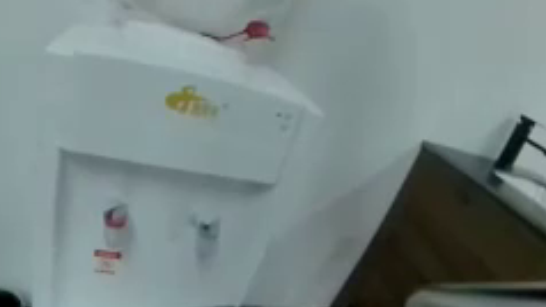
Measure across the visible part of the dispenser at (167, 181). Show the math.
True size ≈ 25.7 cm
Opposite edges: (44, 175), (277, 187)
Size in pixels = √((277 - 44)² + (187 - 175)²) = 233 px
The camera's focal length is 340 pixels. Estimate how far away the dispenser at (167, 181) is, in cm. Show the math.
Distance = focal length · true size / size in pixels = 340 · 25.7 / 233 = 37.5 cm
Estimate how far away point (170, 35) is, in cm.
36.7
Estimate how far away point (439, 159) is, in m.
0.794
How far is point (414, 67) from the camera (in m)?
0.718
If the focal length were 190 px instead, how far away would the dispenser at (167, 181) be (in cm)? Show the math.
Distance = focal length · true size / size in pixels = 190 · 25.7 / 233 = 21.0 cm
